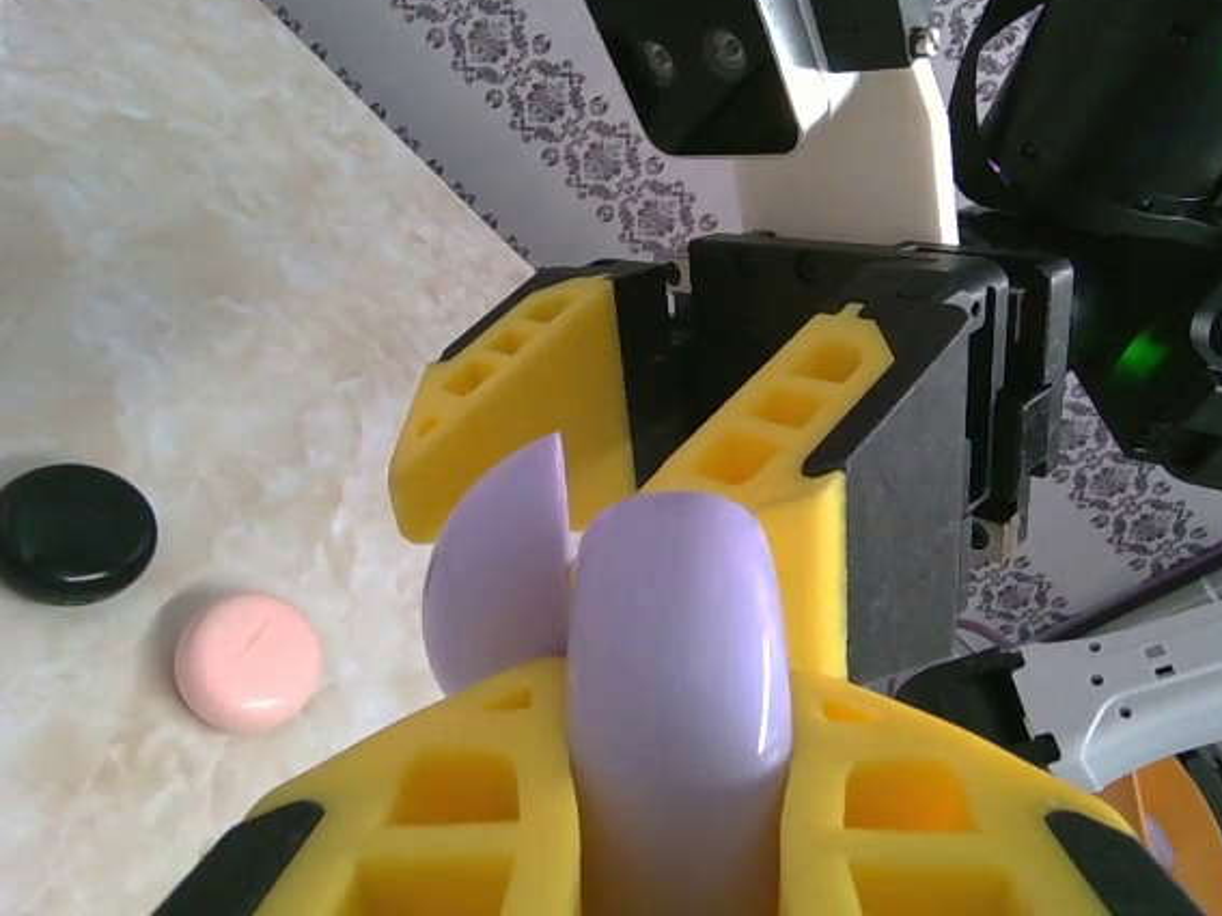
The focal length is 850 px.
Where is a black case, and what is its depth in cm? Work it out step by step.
Location: (72, 533)
Edge pixels: (78, 464), (78, 604)
Size in pixels = 604 - 464 = 140 px
True size ≈ 4.7 cm
Depth = focal length * true size / size in pixels = 850 * 4.7 / 140 = 28.5 cm
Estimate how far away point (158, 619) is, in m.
0.294
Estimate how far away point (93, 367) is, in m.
0.330
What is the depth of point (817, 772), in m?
0.067
